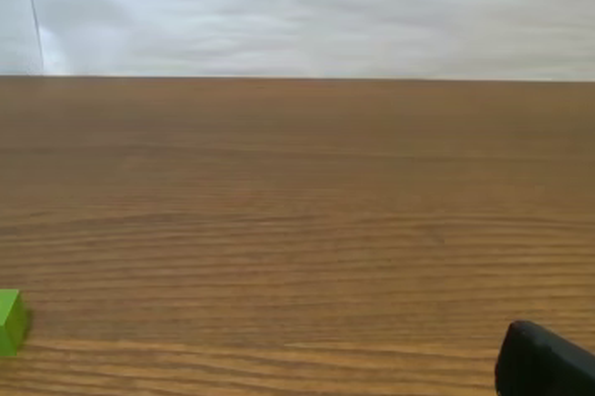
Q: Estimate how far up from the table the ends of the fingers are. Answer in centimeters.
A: 16.7 cm.
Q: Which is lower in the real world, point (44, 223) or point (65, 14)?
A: Point (44, 223).
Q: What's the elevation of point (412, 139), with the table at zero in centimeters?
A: 0.0 cm.
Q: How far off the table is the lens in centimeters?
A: 24.7 cm.
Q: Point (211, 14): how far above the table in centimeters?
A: 7.2 cm.
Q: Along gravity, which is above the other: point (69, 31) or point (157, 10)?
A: Point (157, 10).
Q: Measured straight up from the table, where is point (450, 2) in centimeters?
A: 8.7 cm.
